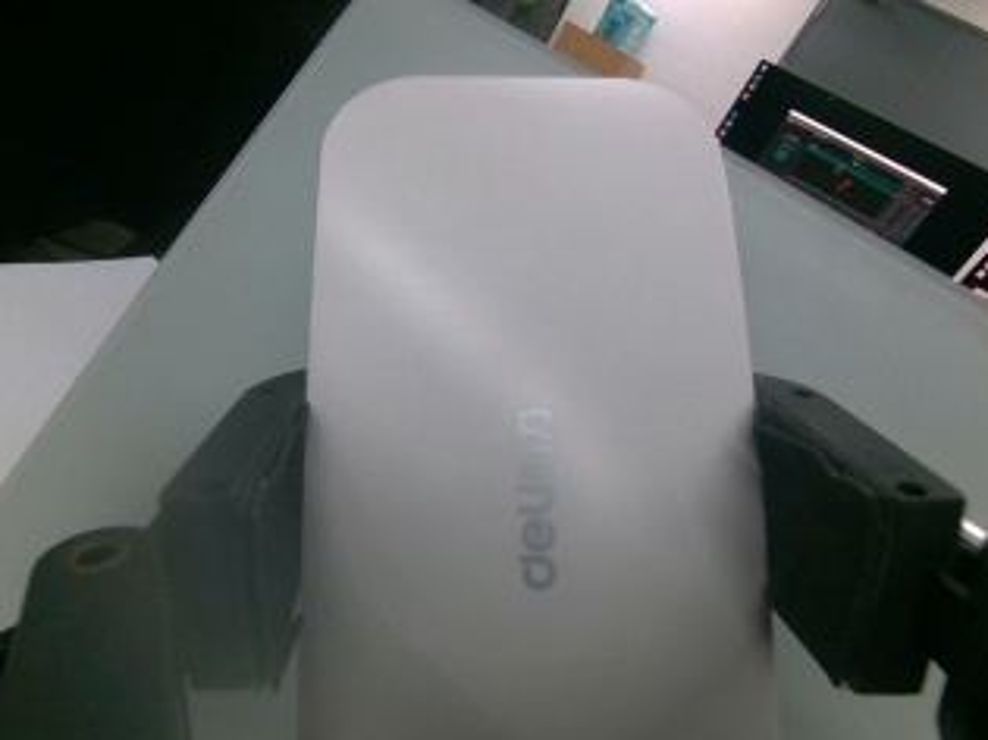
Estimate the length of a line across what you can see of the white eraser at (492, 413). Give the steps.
Actual span ≈ 5.7 cm
Edge pixels: (312, 413), (751, 413)
Apparent span = 751 - 312 = 439 px
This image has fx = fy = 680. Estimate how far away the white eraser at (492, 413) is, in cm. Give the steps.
Distance from the camera = focal length · actual span / apparent span = 680 · 5.7 / 439 = 8.8 cm
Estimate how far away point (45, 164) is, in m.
1.447
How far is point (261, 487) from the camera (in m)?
0.073
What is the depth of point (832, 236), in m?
0.126
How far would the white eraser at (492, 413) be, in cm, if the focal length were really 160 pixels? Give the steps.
Distance from the camera = focal length · actual span / apparent span = 160 · 5.7 / 439 = 2.1 cm
